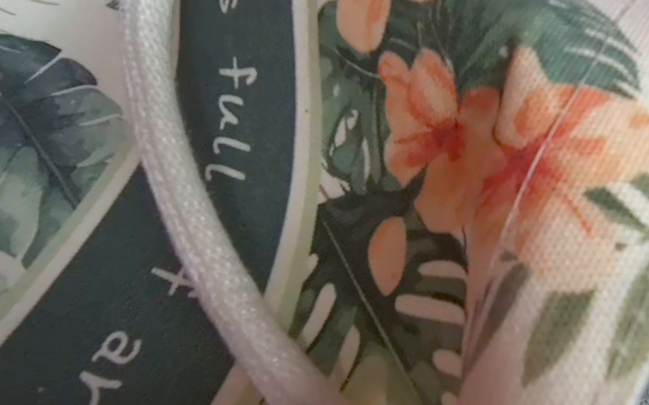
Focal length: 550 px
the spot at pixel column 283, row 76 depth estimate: 15.2cm.
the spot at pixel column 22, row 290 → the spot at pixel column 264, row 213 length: 10.6cm.
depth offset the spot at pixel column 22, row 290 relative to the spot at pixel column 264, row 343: 8.2cm.
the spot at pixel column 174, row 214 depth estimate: 15.0cm.
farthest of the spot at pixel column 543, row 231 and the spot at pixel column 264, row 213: The spot at pixel column 264, row 213.
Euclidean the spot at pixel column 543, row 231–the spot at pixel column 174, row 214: 10.0cm.
